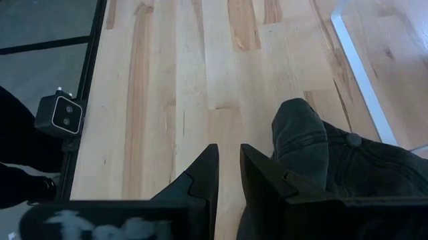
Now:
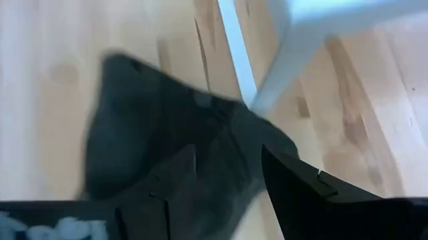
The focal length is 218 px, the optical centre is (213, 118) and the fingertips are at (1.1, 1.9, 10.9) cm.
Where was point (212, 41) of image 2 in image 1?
[350, 95]
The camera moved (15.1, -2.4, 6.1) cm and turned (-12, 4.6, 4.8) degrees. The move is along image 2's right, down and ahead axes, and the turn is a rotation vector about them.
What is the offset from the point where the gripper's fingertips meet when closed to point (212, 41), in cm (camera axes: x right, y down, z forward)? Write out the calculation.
Match in image 1: (350, 95)
Lens distortion: small
Without the rotation = (350, 95) rotated by (12, -4.6, -4.8) degrees = (328, 38)
Disparity in x = 328 - 212 = 116 px
Pixels from centre = 328 - 213 = 115 px
Depth = (focal length × move right - pixels from centre × move ahead) / disparity = (218 × 15.1 - 115 × 6.1) / 116 = (3291.8 - 701.5) / 116 = 2590.3 / 116 = 22.3 cm
Right of the camera = (x - centre x) × depth / focal length = (212 - 213) × 22.3 / 218 = -0.1 cm
Down from the camera = (y - centre y) × depth / focal length = (41 - 118) × 22.3 / 218 = -7.9 cm
From the fingertips = (right, down, depth) - fingertips = (-0.1, -7.9, 22.3) - (1.1, 1.9, 10.9) = (-1.2, -9.8, 11.4) cm
Is that point where the fingertips would close? no
